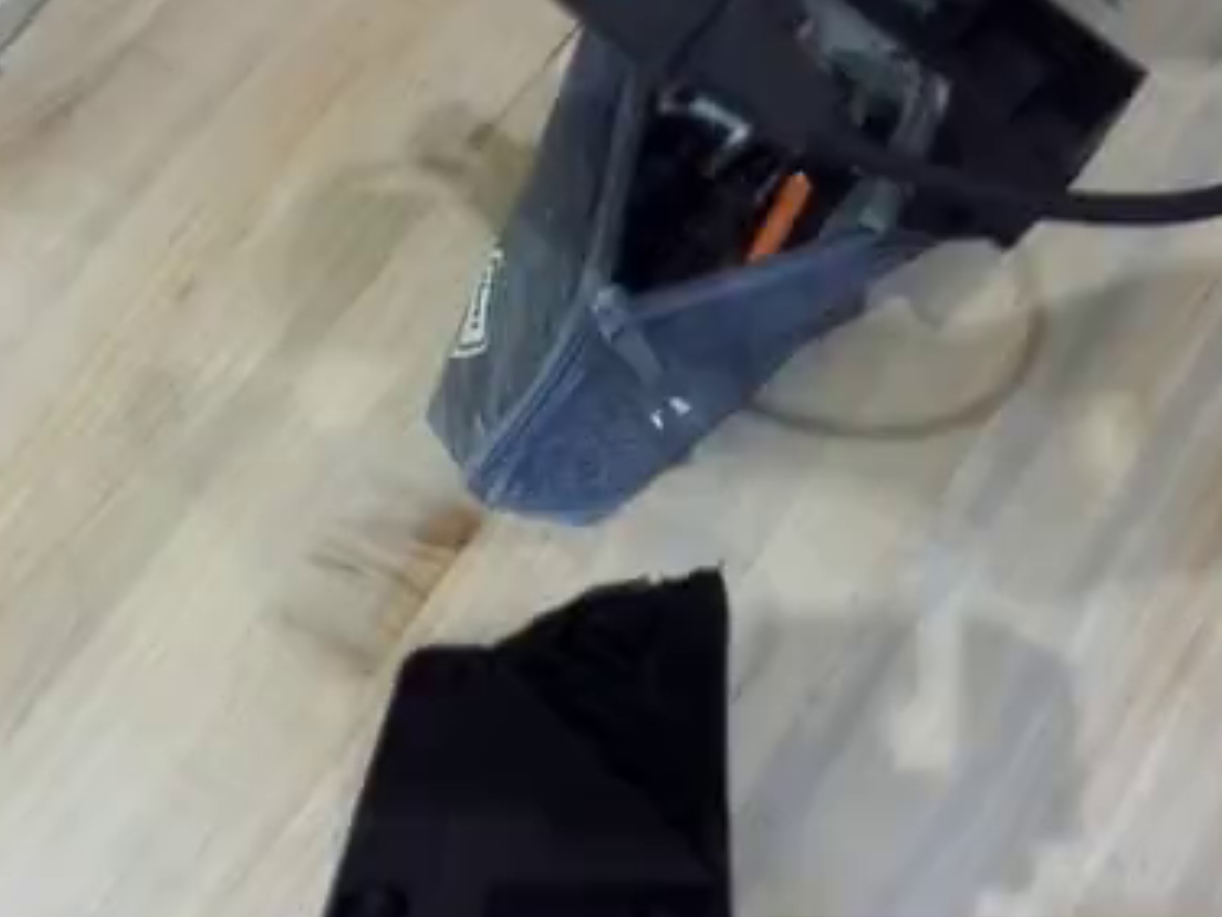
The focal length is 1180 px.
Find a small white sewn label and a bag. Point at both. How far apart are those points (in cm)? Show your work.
Small white sewn label: at (469, 343), depth ~ 41.7 cm
Bag: at (615, 356), depth ~ 36.4 cm
Difference across the image ~ 5.8 cm
Depth difference = 41.7 - 36.4 = 5.3 cm
Straight-line distance = sqrt(difference across the image**2 + depth difference**2) = sqrt(5.8**2 + 5.3**2) = 7.9 cm
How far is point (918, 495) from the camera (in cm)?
45.8
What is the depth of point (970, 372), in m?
0.467
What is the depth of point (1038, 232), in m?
0.479
